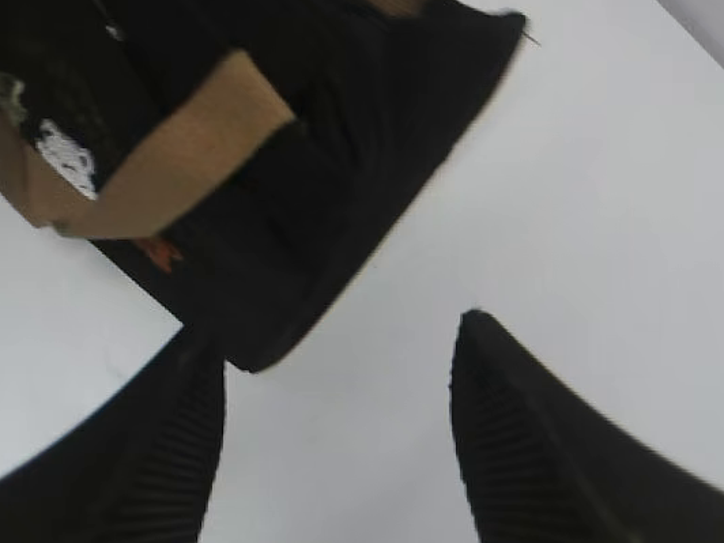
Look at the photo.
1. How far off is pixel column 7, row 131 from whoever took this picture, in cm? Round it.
Roughly 29 centimetres.
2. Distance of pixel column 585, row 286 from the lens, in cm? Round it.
It's roughly 42 centimetres from the lens.
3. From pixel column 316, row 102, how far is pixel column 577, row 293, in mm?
259 millimetres
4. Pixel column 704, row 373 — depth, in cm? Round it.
42 centimetres.
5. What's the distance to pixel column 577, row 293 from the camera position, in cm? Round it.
Somewhere near 41 centimetres.
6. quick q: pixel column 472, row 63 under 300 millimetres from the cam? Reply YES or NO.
YES.
